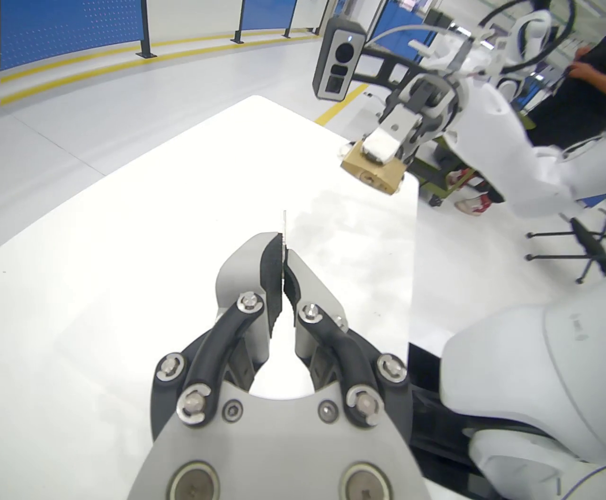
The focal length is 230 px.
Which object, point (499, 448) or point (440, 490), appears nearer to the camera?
point (499, 448)

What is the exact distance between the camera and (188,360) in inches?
3.03

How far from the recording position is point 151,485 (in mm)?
45

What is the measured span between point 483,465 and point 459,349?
19.5 centimetres

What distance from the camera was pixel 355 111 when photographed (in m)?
2.55

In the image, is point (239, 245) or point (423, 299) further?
point (423, 299)

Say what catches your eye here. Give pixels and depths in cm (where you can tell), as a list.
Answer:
- thin silver metal key [284,227]
- small brass padlock [378,172]: 16.4 cm

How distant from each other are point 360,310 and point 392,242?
0.20m

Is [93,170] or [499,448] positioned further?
[93,170]

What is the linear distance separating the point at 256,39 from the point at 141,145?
293.6cm

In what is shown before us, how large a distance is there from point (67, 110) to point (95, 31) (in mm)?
786

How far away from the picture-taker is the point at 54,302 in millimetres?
255

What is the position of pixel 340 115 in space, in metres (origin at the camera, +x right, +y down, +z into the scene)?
(0.568, -1.449, 2.347)

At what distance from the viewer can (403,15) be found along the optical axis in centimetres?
409.0

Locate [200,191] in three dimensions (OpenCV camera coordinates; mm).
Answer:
(-162, -113, 421)

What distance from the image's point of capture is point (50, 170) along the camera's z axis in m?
1.02

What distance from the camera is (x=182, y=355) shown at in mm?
76

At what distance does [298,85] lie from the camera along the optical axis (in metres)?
2.50
